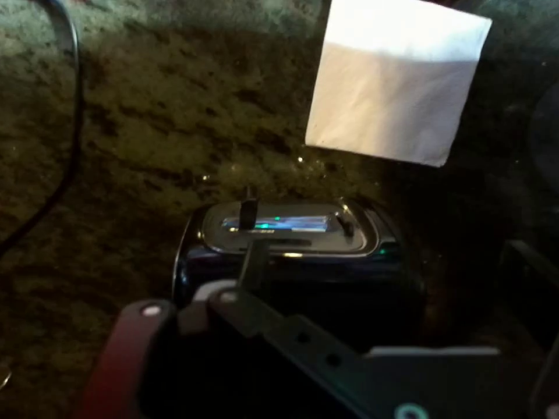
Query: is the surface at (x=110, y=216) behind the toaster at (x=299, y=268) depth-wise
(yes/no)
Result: yes
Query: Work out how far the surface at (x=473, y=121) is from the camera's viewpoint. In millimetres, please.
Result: Maybe 440mm.
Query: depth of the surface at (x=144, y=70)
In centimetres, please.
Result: It's about 37.5cm away.
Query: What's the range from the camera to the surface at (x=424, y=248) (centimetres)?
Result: About 48.6cm.
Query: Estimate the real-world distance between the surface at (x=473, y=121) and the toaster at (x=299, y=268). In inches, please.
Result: About 10.9in.
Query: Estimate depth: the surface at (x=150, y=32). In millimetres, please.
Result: About 366mm from the camera.
